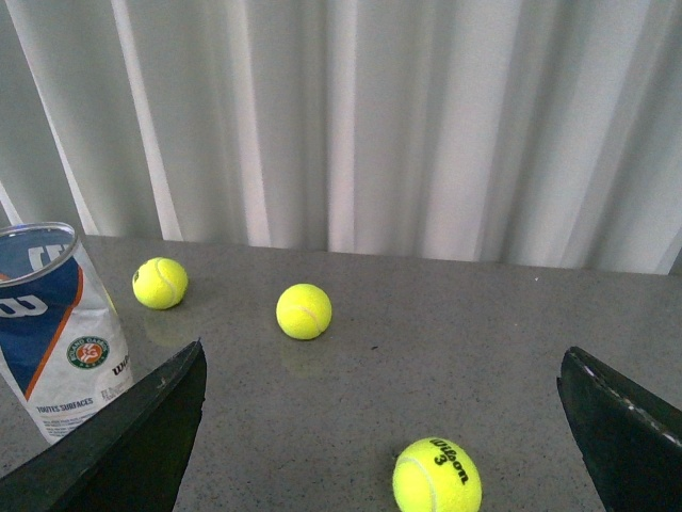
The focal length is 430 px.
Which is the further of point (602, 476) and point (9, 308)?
point (9, 308)

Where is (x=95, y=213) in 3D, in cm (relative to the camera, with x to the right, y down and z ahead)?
(-41.9, -8.1, 71.8)

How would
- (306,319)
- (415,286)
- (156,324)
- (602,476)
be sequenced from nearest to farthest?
(602,476) < (306,319) < (156,324) < (415,286)

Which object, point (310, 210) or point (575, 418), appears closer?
point (575, 418)

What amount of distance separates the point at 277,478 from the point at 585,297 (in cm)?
50.3

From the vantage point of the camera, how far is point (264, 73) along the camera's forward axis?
22.50 inches

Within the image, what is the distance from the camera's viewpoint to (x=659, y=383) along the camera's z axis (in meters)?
0.476

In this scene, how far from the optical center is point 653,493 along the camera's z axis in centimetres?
7.3

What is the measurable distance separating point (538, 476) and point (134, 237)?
717mm

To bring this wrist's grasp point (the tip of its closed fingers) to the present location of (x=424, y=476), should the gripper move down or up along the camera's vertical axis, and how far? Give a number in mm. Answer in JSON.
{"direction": "down", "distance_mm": 133}

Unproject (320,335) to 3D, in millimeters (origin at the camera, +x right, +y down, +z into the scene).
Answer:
(-27, 93, 531)

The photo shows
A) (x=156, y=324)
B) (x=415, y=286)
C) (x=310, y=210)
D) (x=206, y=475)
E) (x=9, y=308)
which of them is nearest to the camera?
(x=9, y=308)

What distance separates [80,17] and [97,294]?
483mm

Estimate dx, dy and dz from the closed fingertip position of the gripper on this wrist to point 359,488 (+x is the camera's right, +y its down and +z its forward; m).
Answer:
(0.008, 0.173, 0.263)

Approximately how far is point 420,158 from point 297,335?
13.30 inches

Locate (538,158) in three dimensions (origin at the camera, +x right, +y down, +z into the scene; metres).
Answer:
(0.301, -0.157, 0.645)

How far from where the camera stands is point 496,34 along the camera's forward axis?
53.0cm

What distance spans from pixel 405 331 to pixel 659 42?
1.622ft

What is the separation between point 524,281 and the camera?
65.2cm

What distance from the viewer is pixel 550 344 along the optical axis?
20.81 inches

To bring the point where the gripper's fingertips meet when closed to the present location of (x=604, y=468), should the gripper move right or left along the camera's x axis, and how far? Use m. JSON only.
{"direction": "right", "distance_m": 0.045}

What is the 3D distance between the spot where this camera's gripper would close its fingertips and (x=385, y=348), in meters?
0.425

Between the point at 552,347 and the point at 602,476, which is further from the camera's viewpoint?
the point at 552,347

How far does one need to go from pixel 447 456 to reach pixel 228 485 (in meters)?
0.189

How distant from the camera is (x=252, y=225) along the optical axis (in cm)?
72.4

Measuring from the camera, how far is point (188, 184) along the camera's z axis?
2.267 ft

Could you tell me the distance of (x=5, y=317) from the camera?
0.872 ft
